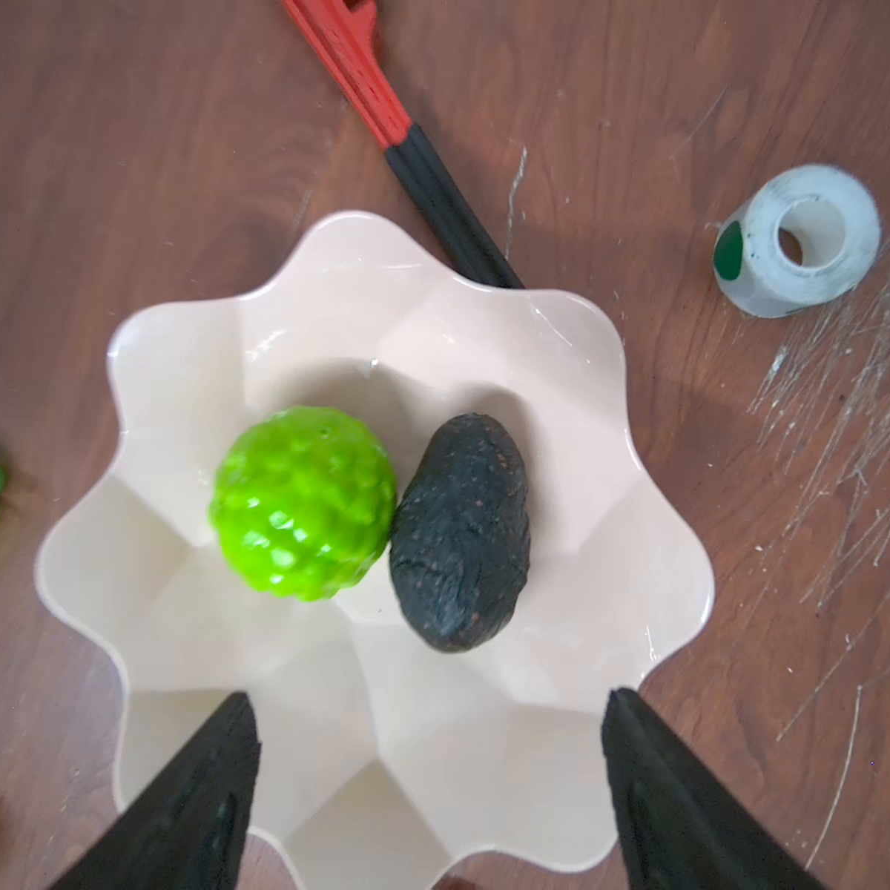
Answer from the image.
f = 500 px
Input: Should someone who says the tape roll appears right of the gripper in the wrist camera view be corrected?
A. yes
B. no
Output: B. no
Input: Which direction, right or left as seen in the image, should the tape roll be nudged to get it farther from the dark avocado?
A. right
B. left
Output: A. right
Input: If paint floods the photo upward from the bottom, does the tape roll stay clear of it longer than the dark avocado?
A. yes
B. no
Output: A. yes
